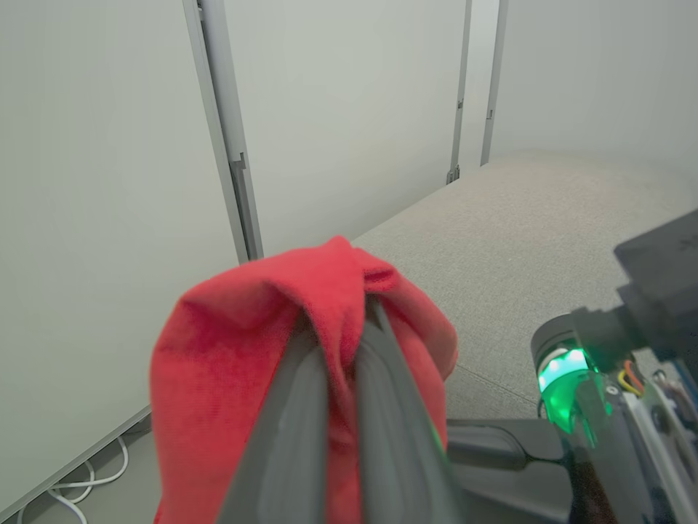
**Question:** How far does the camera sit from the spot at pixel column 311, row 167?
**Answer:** 35 inches

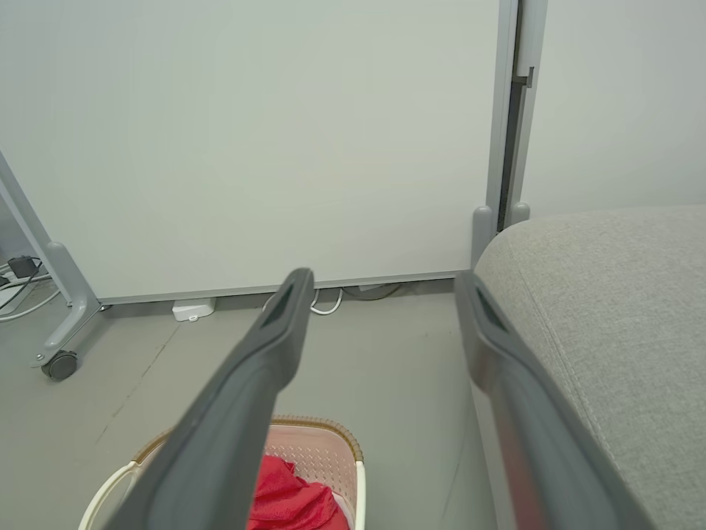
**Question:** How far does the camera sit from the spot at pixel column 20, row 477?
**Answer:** 25 inches

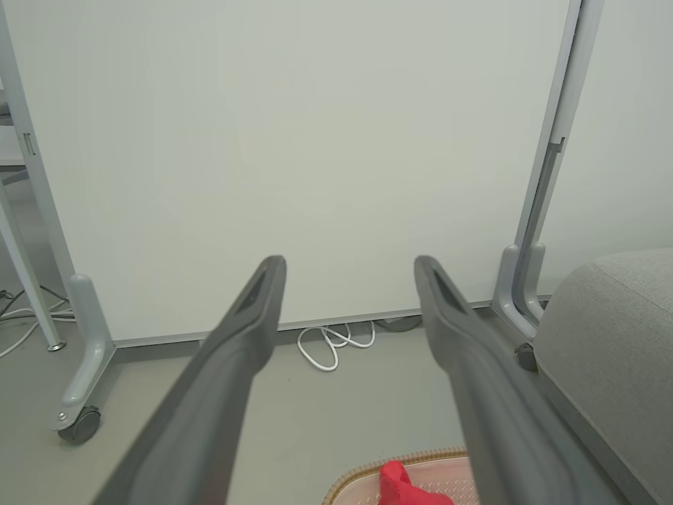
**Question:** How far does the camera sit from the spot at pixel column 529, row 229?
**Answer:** 32 inches

